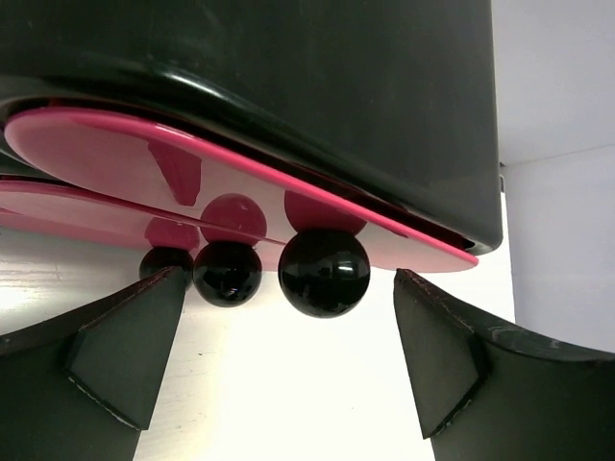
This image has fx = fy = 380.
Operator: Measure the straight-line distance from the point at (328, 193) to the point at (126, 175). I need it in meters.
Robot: ~0.048 meters.
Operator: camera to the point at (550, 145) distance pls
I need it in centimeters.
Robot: ~68.9 centimeters.
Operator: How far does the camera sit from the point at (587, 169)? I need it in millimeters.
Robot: ~720 millimeters.
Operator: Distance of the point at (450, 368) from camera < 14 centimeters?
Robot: Yes.
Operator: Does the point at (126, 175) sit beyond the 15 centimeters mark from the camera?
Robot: No.
